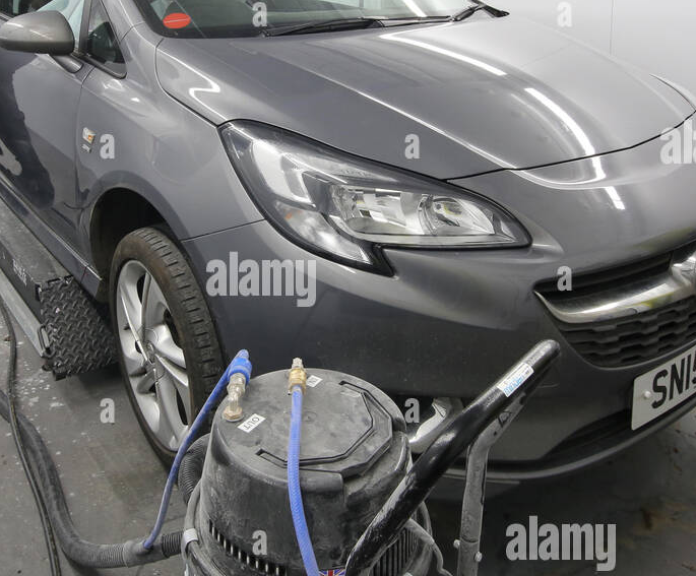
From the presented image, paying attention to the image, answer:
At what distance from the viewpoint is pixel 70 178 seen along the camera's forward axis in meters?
2.50

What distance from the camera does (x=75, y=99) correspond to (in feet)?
8.01

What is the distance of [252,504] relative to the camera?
1081mm

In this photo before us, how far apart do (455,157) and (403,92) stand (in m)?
0.27

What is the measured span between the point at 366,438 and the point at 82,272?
1.66 metres

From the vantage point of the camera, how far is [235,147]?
73.2 inches

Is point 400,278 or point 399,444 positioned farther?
point 400,278

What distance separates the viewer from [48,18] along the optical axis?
240 cm

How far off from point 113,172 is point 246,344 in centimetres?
69

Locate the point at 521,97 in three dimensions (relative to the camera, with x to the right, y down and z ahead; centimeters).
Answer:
(39, -43, 206)

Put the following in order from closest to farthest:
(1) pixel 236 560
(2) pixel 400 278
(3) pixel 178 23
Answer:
(1) pixel 236 560
(2) pixel 400 278
(3) pixel 178 23

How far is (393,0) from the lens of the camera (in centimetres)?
278

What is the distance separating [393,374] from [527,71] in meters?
0.95

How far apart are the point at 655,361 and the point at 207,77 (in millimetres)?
1155

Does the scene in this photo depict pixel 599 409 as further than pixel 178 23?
No

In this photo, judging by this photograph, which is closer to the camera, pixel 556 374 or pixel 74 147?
pixel 556 374

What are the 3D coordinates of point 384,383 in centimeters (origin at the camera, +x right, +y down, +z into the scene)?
(7, 18, 168)

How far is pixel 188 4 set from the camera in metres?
2.42

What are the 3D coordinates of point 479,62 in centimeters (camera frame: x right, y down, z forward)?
(32, -56, 224)

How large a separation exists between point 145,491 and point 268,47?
1186 millimetres

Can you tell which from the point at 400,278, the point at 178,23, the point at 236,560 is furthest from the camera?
the point at 178,23

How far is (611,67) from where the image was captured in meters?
2.45

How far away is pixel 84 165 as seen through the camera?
2.38 m
